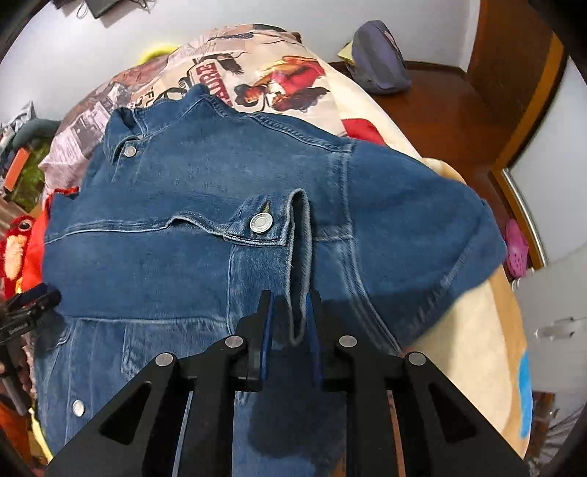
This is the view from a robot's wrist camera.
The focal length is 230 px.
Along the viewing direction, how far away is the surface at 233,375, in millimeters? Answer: It's about 63 millimeters away.
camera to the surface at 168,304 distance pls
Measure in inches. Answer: 5.7 inches from the camera.
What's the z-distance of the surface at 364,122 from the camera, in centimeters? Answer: The surface at 364,122 sits about 27.0 centimeters away.
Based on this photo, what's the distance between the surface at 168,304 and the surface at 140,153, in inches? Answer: About 8.1 inches.
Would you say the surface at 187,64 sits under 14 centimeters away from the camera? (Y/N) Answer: N
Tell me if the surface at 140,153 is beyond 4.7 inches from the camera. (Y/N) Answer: Y
